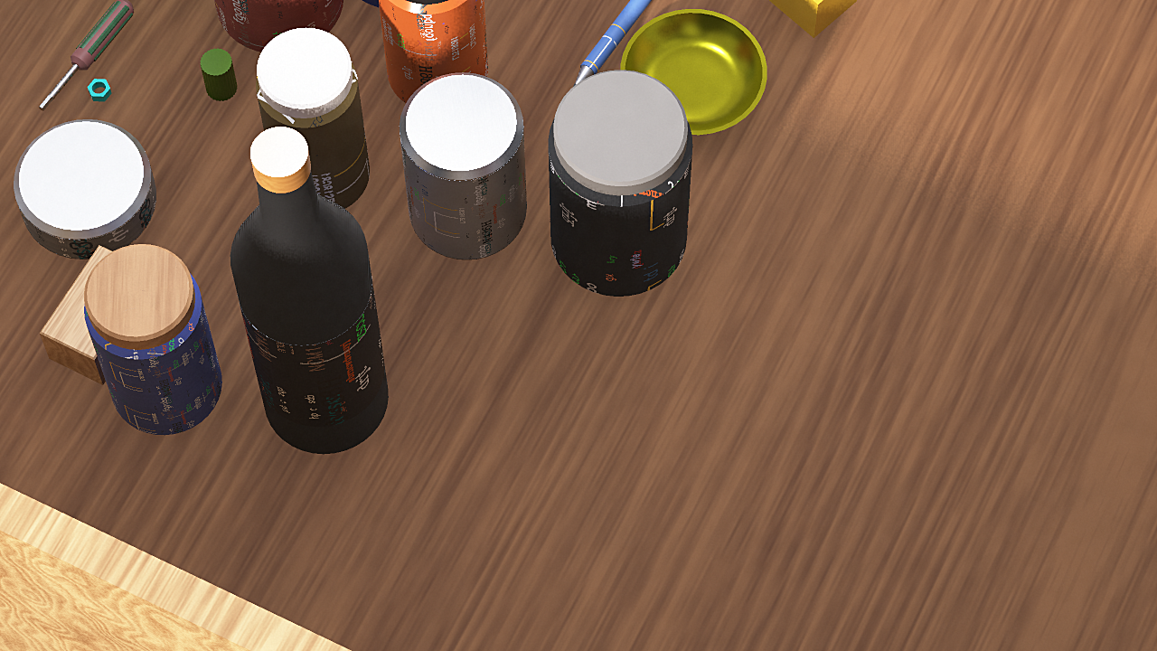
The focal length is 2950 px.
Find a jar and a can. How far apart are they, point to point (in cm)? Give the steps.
Jar: at (317, 108), depth ≈ 173.4 cm
Can: at (85, 188), depth ≈ 182.0 cm
Difference across the image ≈ 15.7 cm
Depth difference = 182.0 − 173.4 = 8.6 cm
Total distance = √(difference across the image² + depth difference²) = √(15.7² + 8.6²) = 17.9 cm
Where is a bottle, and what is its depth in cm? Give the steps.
Position in the image: (308, 305)
Opposite edges: (239, 305), (371, 274)
Span in the image = √((371 − 239)² + (305 − 274)²) = 136 px
Real span ≈ 7.4 cm
Depth = focal length × real span ÷ span in the image = 2950 × 7.4 ÷ 136 = 160.5 cm
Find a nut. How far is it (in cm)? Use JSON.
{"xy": [99, 84], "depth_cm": 189.0}
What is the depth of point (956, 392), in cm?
179.5
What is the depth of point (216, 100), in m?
1.888
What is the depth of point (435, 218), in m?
1.792
